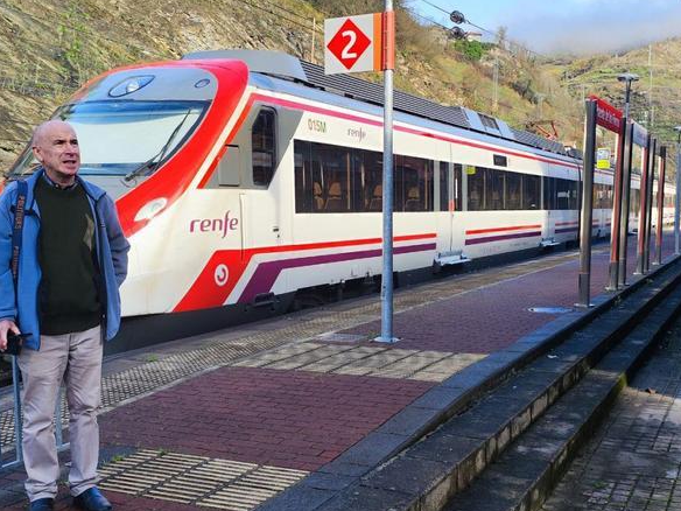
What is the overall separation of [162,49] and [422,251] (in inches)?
825

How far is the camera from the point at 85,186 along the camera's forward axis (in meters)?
3.55

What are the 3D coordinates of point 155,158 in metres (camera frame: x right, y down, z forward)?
(-1.93, -1.01, 8.15)

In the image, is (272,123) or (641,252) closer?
(272,123)

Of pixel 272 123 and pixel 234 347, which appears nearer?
pixel 234 347

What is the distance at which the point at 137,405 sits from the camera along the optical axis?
5.21 meters

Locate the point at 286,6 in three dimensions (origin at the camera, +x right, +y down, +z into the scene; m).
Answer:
(-2.99, -13.73, 43.25)

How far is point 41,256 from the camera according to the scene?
3.32 meters

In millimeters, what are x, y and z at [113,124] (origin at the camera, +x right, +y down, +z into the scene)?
(-2518, -1456, 8689)

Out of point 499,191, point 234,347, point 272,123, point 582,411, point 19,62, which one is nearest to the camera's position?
point 582,411

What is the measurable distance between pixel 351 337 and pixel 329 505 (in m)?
4.26

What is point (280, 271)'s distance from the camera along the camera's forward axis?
32.1ft

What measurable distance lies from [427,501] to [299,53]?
3869 cm

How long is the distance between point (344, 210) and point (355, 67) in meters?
4.03

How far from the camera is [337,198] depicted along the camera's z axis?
1108 cm

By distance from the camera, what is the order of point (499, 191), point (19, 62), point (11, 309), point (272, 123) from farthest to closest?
1. point (19, 62)
2. point (499, 191)
3. point (272, 123)
4. point (11, 309)

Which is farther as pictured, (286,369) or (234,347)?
(234,347)

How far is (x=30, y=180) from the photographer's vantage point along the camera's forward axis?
336 centimetres

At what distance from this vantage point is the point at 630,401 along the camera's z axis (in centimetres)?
692

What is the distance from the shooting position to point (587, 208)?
10.0m

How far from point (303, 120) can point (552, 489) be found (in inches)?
259

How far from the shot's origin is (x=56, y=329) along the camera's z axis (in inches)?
133

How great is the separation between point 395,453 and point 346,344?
3168 mm
